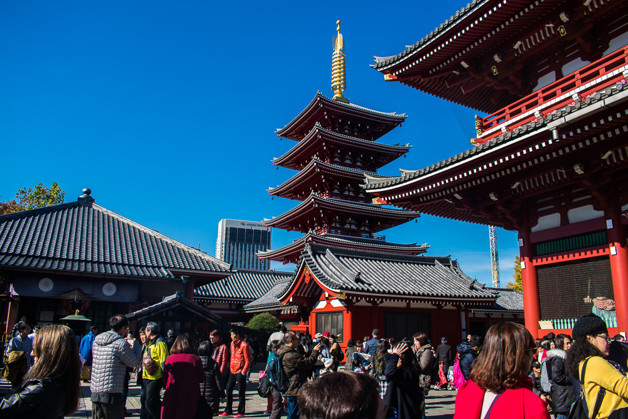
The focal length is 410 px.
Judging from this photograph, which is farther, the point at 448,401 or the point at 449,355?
the point at 449,355

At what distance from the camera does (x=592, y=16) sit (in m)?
8.77

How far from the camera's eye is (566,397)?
5.38 m

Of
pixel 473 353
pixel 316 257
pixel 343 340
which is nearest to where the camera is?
pixel 473 353

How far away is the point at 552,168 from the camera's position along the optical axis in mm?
8812

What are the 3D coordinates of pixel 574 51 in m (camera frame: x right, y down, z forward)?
(6.09, -3.70, 9.66)

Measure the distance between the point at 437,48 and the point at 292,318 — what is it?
14638mm

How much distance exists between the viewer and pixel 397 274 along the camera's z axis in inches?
658

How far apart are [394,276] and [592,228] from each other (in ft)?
26.9

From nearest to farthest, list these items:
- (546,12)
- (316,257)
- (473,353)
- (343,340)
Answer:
1. (473,353)
2. (546,12)
3. (343,340)
4. (316,257)

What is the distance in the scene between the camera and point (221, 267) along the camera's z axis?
619 inches

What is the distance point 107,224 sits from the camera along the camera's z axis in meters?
17.4

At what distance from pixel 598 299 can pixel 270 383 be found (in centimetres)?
734

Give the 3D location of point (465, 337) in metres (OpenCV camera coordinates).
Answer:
(5.69, 4.80, 15.49)

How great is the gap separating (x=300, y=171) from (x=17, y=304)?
17957mm

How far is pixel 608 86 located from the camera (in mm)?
7477

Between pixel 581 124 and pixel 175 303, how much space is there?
1027cm

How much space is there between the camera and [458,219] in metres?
12.8

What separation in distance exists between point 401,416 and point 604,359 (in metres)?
2.11

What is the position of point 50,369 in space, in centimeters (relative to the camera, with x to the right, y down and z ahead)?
(-191, 116, 300)

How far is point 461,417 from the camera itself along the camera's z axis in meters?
2.56

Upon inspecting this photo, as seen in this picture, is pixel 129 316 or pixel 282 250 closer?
pixel 129 316
